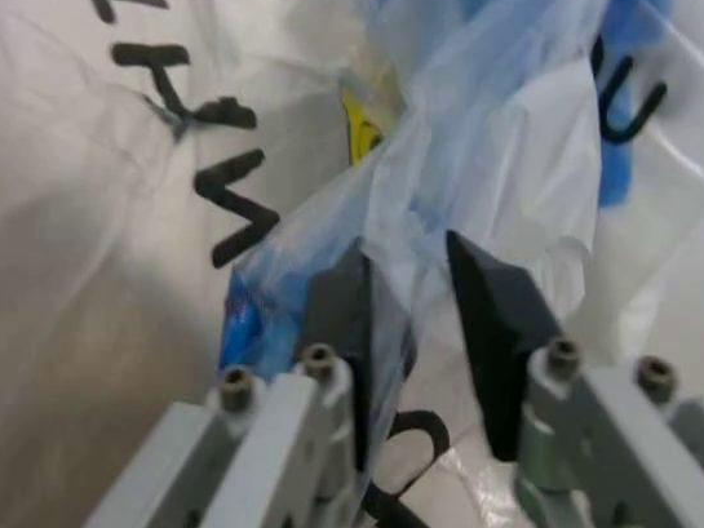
distance from camera to point (625, 43)	0.192 meters
far object point (614, 239) vs point (676, 325)	Point (676, 325)
point (663, 231) z distance from camera	0.207 meters
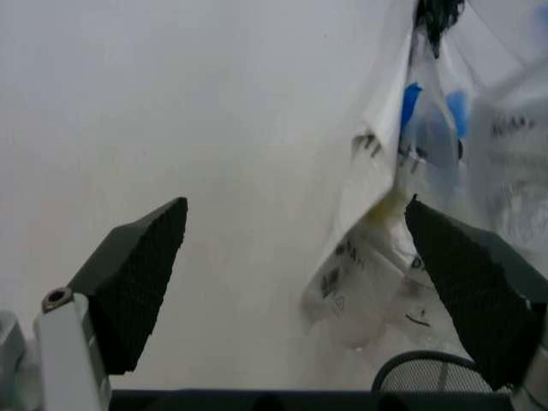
distance from camera to point (187, 337)	0.499 meters
point (218, 346) z distance from camera	0.511 meters
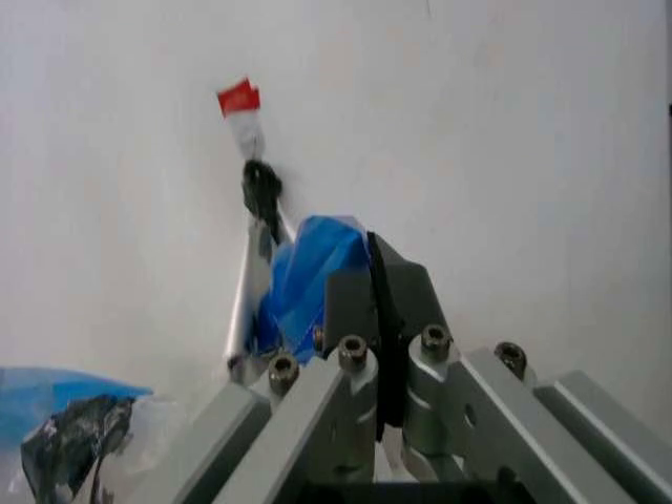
distance from camera to point (77, 51)	0.488 meters
point (156, 63) z distance from camera	0.475 meters
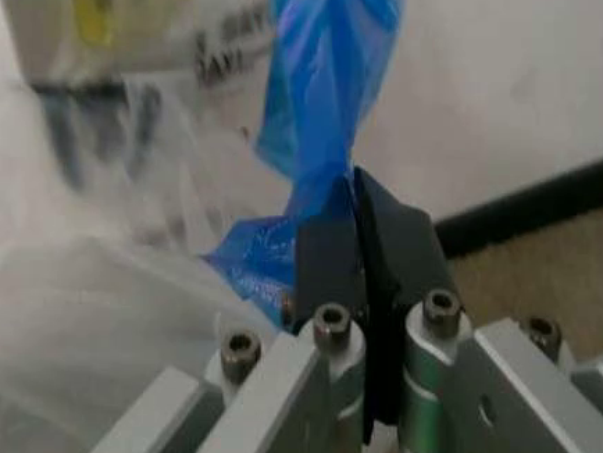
distance from camera to point (552, 189)	0.528 meters
point (182, 122) z distance from camera	0.442 meters
